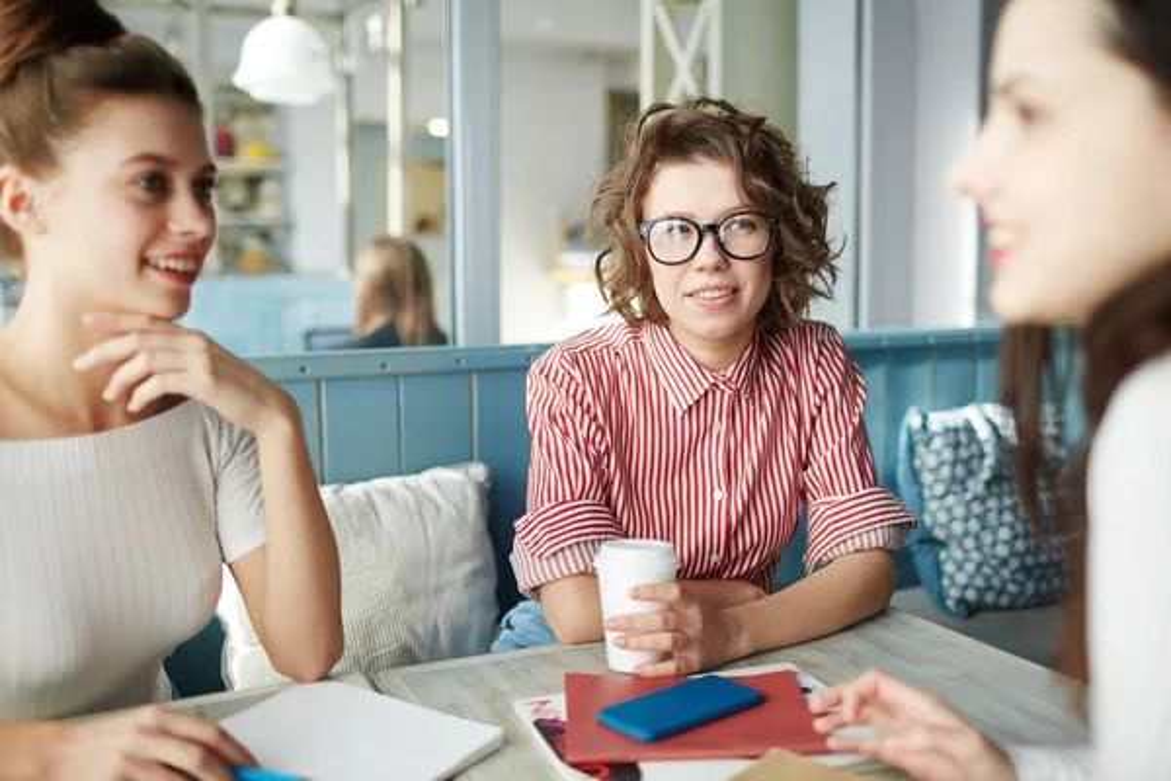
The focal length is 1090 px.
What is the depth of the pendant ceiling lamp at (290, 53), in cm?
334.4
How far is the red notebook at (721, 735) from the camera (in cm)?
97.0
